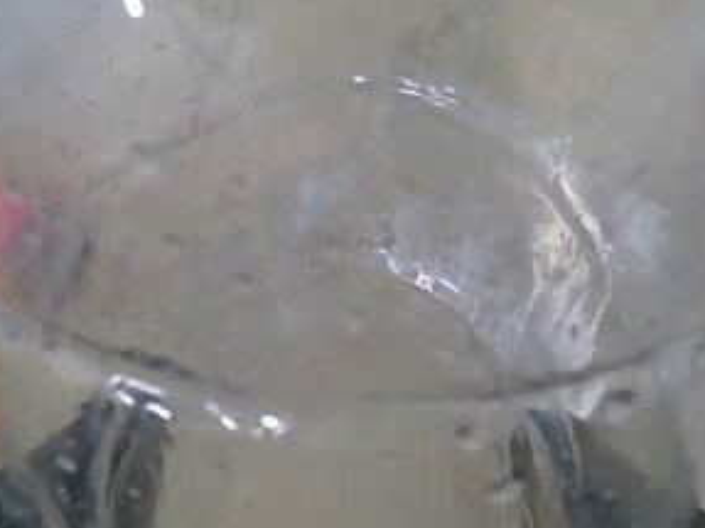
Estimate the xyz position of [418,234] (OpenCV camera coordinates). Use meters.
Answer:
(0.019, -0.008, 0.273)

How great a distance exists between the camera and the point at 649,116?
27.0cm

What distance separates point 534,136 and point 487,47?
0.112 feet

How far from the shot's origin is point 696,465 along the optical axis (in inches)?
9.24

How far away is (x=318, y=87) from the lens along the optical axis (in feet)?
0.97

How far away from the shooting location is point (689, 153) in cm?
26.4

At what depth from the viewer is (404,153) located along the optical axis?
284mm

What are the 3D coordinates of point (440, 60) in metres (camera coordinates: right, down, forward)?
(0.027, -0.063, 0.293)

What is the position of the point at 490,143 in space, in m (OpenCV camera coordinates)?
(0.040, -0.035, 0.279)

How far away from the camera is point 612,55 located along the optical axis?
27.9 cm

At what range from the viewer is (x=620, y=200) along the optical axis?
263 mm

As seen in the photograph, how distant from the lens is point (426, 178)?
0.28m

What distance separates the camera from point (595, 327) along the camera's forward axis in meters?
0.25
